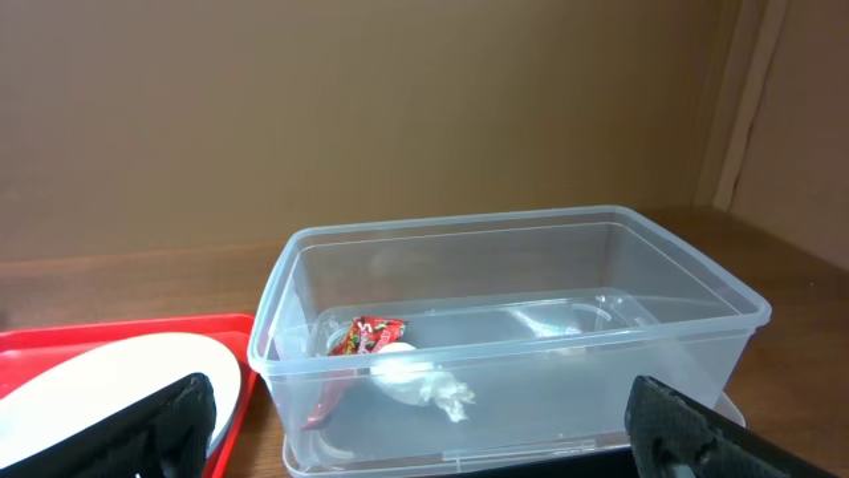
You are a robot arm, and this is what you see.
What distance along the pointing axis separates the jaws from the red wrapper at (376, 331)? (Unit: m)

Around 0.249 metres.

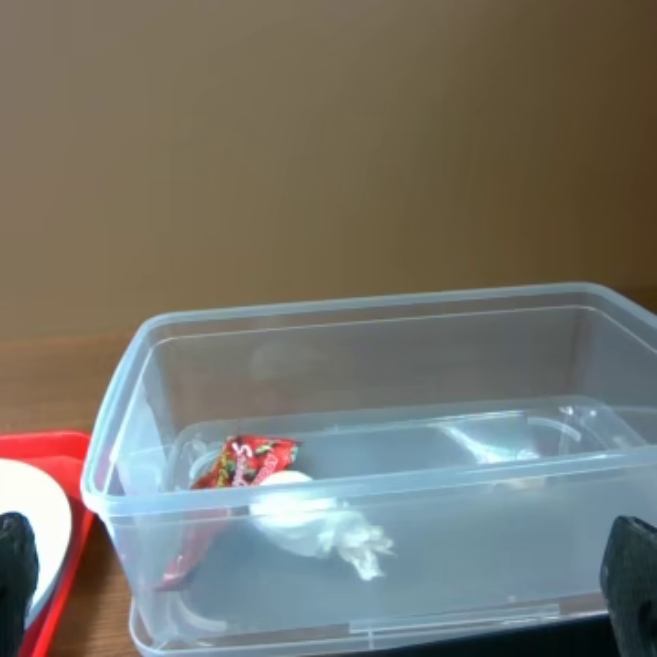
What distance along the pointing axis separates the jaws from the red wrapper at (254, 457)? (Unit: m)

Around 0.246 metres.

